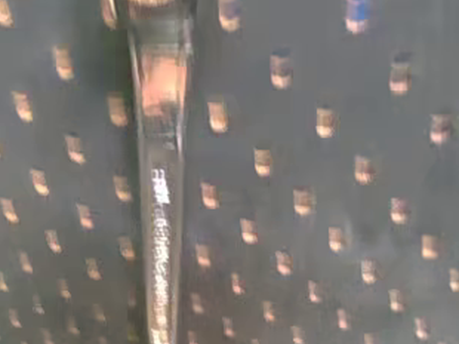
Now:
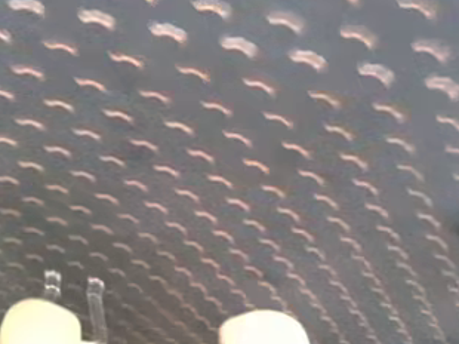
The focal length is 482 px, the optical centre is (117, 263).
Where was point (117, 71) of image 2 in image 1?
out of view
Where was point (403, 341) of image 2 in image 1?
out of view
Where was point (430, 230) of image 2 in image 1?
out of view
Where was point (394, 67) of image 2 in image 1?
out of view
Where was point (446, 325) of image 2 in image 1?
out of view
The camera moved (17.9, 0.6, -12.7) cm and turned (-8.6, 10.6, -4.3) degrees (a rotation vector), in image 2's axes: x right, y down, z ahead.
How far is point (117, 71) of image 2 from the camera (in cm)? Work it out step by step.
Match in image 1: out of view, so can't triangulate
Depth by eye ~ 17.8 cm
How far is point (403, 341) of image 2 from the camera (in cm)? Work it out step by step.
Match in image 1: out of view, so can't triangulate
Depth by eye ~ 31.3 cm
